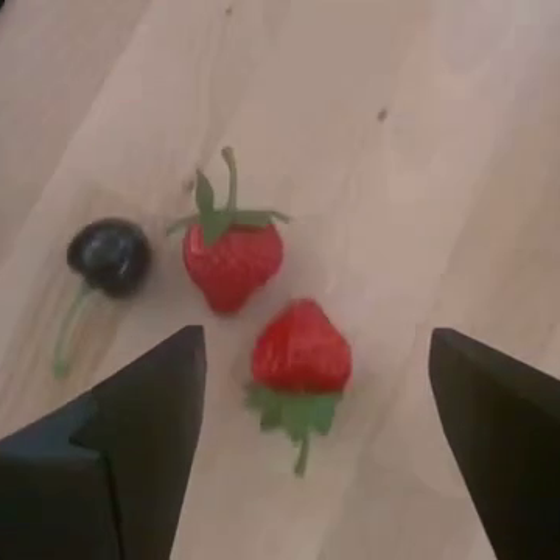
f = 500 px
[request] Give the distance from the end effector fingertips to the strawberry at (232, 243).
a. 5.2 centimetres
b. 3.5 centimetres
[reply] a
